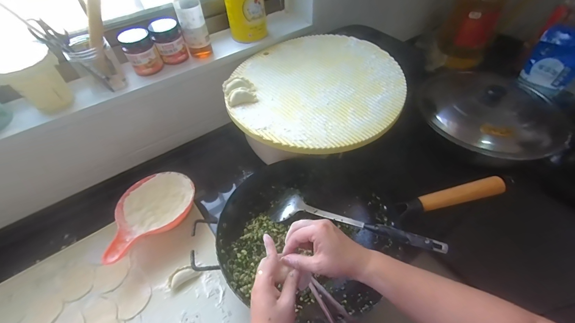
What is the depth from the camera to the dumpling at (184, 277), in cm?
54.4
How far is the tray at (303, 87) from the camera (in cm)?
60.7
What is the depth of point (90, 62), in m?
0.549
